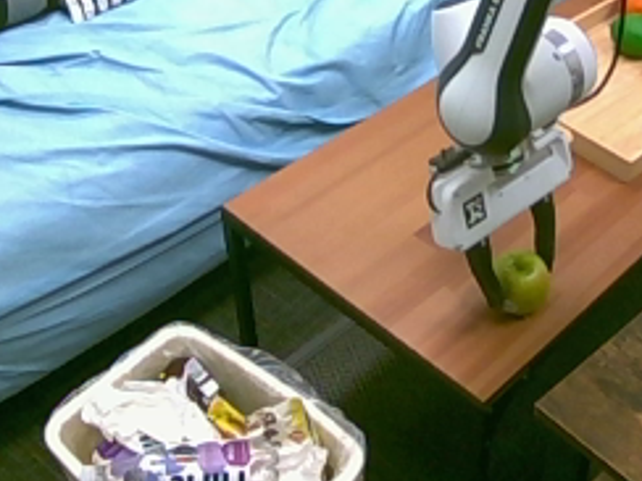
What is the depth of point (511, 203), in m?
1.146
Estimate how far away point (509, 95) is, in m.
0.945
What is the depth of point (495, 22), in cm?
93.0
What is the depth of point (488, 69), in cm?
94.7
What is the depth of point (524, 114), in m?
0.957
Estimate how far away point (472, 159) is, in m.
1.110
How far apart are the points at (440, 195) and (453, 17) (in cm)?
18.6
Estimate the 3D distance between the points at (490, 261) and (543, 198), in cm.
10.3
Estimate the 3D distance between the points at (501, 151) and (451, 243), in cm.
16.0
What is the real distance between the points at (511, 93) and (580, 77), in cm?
10.8
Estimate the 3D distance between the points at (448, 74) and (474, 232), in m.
0.209
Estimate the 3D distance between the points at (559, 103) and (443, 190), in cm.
16.6
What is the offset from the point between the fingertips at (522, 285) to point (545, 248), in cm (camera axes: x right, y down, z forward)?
2.8, -4.0, 1.0
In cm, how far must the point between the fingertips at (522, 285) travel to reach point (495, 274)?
6.3
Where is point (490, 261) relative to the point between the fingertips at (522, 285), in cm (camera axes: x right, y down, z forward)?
-3.9, -3.6, -5.7
